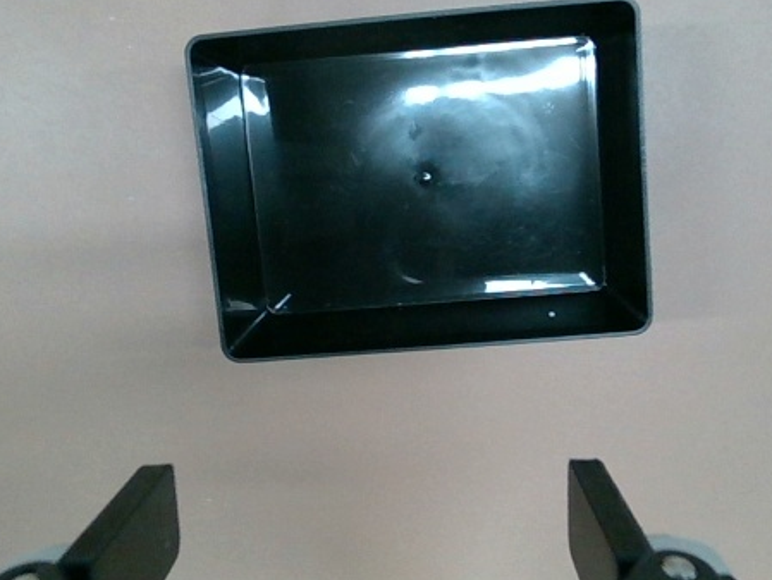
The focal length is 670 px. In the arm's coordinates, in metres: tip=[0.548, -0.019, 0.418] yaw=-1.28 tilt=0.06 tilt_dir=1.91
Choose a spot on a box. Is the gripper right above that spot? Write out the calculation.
Box: at (422, 193)
Spot straight below the gripper: (431, 241)
Error right in the picture ≈ -0.008 m
Error up in the picture ≈ 0.043 m
Picture right, in the arm's axes = (cos(yaw), sin(yaw)) = (cos(-1.28), sin(-1.28)) = (0.287, -0.958)
Picture up, in the arm's axes = (-sin(yaw), cos(yaw)) = (0.958, 0.287)
Move = error right * picture right + error up * picture up = -0.008 * (0.287, -0.958) + 0.043 * (0.958, 0.287) = (0.039, 0.020) m
Goal = tip + move = (0.548, -0.019) + (0.039, 0.020) = (0.587, 0.001) m
Distance to move = sqrt(0.039^2 + 0.020^2) = 0.044 m
Lined up (within 0.02 m)? 0.044 >= 0.02, so no
